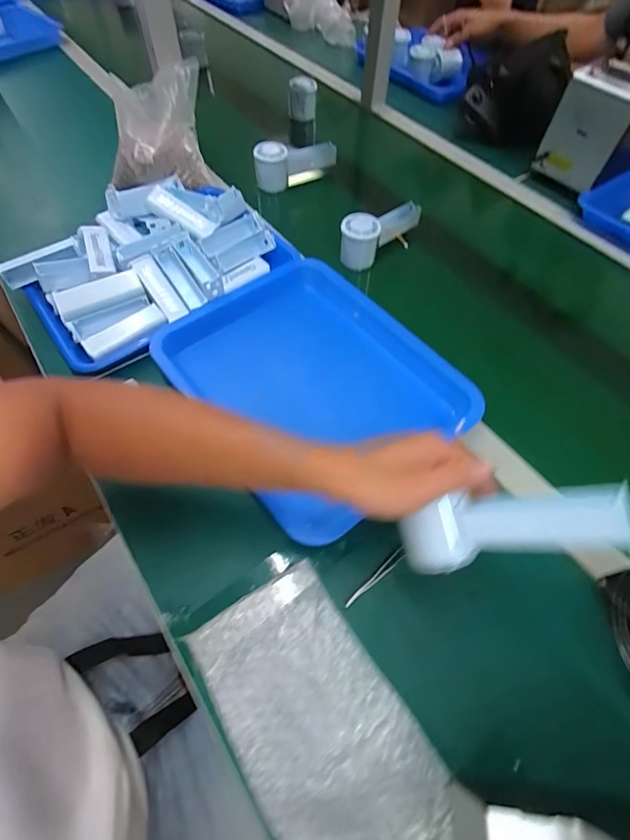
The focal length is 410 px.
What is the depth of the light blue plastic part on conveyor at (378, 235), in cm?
61.2
